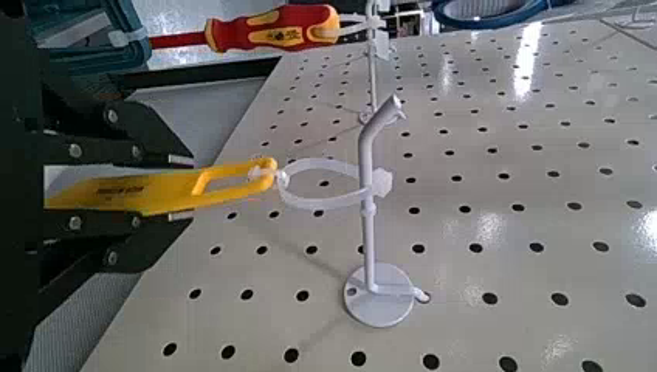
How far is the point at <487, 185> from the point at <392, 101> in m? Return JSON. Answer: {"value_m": 0.145}
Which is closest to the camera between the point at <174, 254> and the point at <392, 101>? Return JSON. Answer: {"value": "point at <392, 101>"}
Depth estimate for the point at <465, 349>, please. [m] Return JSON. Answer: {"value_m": 0.134}
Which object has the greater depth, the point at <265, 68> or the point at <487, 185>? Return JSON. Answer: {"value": "point at <265, 68>"}
